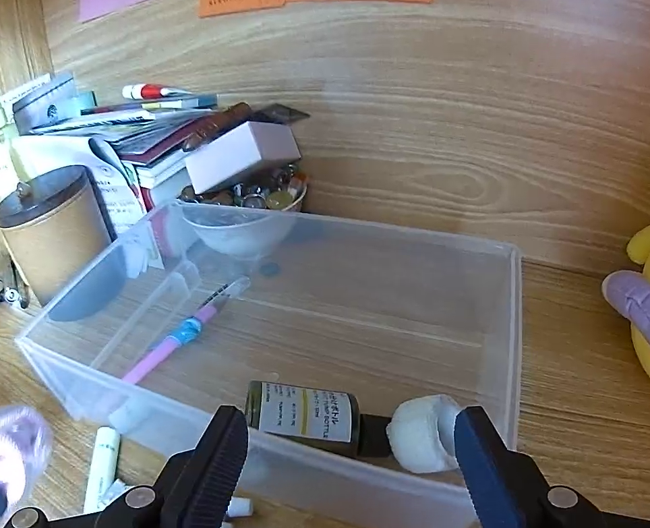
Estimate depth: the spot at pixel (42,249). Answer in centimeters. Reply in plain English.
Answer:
The spot at pixel (42,249) lies at roughly 27.1 cm from the camera.
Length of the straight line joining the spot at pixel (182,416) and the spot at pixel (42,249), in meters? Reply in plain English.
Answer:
A string stretched from the spot at pixel (182,416) to the spot at pixel (42,249) would measure 0.215 m.
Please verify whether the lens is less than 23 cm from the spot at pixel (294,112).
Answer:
No
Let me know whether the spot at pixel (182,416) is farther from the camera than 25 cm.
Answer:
No
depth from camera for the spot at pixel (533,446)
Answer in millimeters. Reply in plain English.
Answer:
The camera is separated from the spot at pixel (533,446) by 197 mm.
